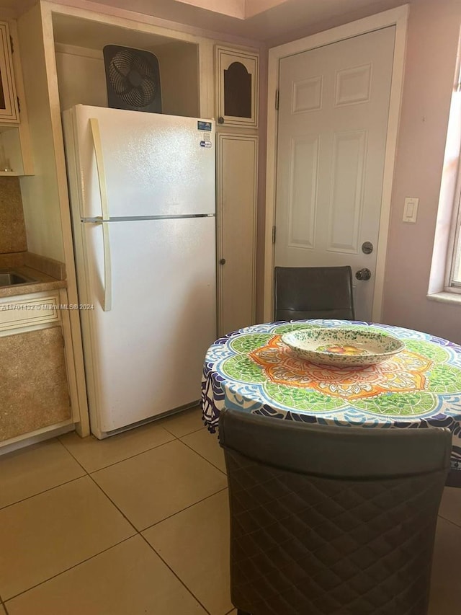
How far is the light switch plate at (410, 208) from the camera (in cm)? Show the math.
Edge pixels: (412, 197), (408, 223)
True size ~ 13.3 cm
Size in pixels = sqrt((412 - 408)**2 + (223 - 197)**2) = 26 px
Focal length ~ 440 px
Depth = focal length * true size / size in pixels = 440 * 13.3 / 26 = 225.1 cm
